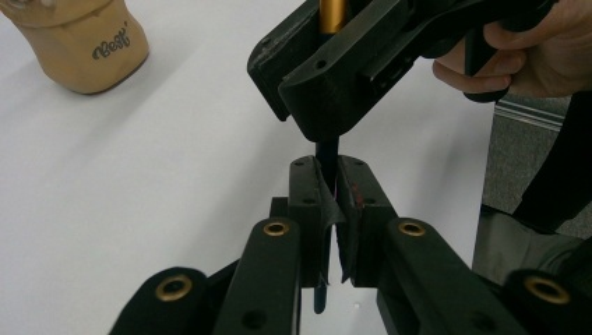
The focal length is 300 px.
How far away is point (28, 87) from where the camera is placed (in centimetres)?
26.3

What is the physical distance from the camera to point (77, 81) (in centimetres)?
23.9

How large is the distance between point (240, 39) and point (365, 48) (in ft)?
0.813

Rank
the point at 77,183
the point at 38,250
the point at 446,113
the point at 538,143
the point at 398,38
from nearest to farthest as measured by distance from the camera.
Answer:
1. the point at 398,38
2. the point at 38,250
3. the point at 77,183
4. the point at 446,113
5. the point at 538,143

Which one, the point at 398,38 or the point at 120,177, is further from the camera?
the point at 120,177

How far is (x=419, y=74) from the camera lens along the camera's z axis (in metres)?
0.266

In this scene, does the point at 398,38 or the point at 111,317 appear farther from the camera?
the point at 111,317

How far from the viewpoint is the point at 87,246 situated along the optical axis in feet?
0.609

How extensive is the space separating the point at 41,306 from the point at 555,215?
51.4 cm

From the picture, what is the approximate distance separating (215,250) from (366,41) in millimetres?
151

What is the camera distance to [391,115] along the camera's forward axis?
241mm

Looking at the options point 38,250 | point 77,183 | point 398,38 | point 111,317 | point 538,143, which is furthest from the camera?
point 538,143

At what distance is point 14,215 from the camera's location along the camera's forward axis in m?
0.198

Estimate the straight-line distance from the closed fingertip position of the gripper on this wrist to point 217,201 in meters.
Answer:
0.110

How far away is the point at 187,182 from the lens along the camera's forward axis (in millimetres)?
209

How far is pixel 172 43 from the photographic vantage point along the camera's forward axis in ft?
0.959

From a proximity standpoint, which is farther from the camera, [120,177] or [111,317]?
[120,177]

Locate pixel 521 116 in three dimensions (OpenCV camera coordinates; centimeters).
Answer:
(82.6, -18.5, 109.2)

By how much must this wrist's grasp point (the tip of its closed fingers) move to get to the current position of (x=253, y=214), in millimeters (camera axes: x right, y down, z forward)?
(-37, 24, 83)

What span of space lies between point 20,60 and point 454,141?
15.38 inches

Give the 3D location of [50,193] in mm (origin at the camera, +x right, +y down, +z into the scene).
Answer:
(-168, 18, 206)

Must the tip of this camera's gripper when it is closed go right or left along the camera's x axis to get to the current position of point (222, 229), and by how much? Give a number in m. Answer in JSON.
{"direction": "left", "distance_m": 0.056}

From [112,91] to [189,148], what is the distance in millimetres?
99

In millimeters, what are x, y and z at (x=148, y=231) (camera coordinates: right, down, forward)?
(-93, 40, 191)

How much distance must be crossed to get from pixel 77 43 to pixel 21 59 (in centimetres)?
11.9

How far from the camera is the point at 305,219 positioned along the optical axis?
7.2cm

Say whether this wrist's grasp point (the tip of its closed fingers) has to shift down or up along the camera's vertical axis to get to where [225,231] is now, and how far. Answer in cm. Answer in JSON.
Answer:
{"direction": "down", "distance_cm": 3.4}
